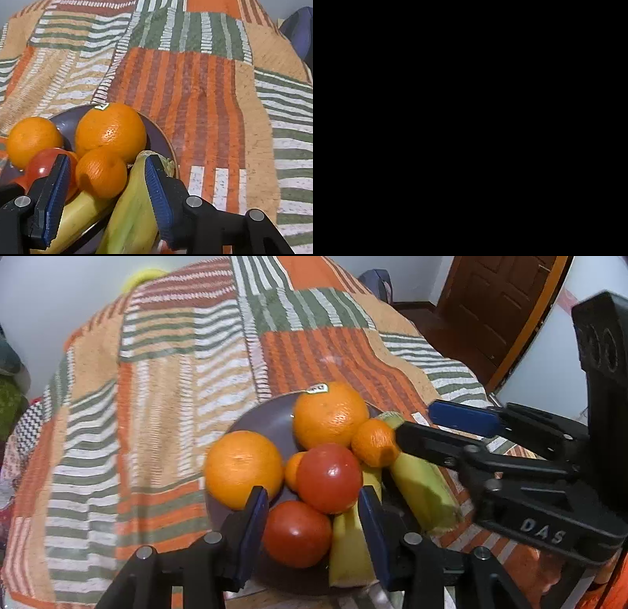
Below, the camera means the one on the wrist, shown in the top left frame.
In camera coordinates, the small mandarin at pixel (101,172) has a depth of 0.140 meters.
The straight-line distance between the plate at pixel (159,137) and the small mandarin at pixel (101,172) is 0.082 meters.
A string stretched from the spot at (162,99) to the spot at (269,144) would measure 0.143 meters.
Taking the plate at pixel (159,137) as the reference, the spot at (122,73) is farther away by 0.080 meters.
